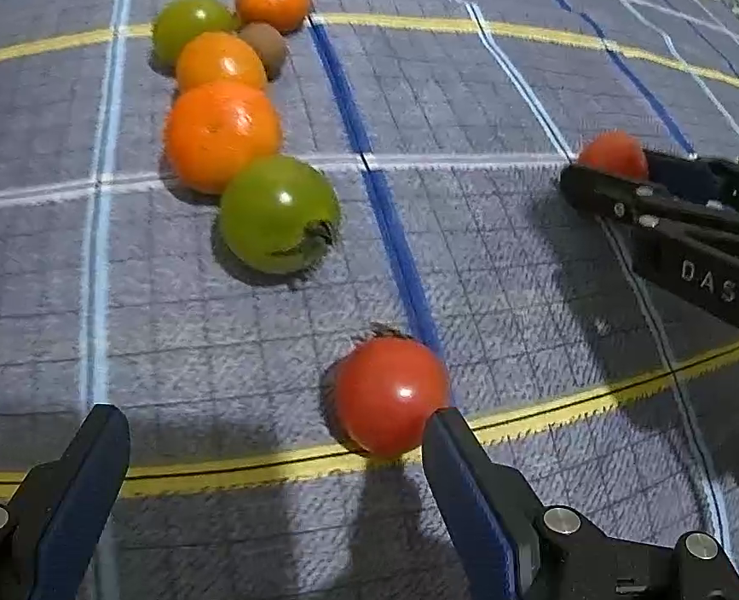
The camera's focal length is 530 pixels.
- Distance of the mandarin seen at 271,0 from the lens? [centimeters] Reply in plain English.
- Somewhere near 21.9 centimetres.
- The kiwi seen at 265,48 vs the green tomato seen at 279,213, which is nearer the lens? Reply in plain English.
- The green tomato is the nearer one.
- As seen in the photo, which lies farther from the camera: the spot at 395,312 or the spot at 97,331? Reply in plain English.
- That's the spot at 395,312.
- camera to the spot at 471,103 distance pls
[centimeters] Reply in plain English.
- I'd estimate 23.8 centimetres.
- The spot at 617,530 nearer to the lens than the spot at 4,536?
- No
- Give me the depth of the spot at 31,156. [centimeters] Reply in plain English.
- Maybe 17.3 centimetres.
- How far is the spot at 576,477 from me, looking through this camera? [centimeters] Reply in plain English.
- 15.5 centimetres.
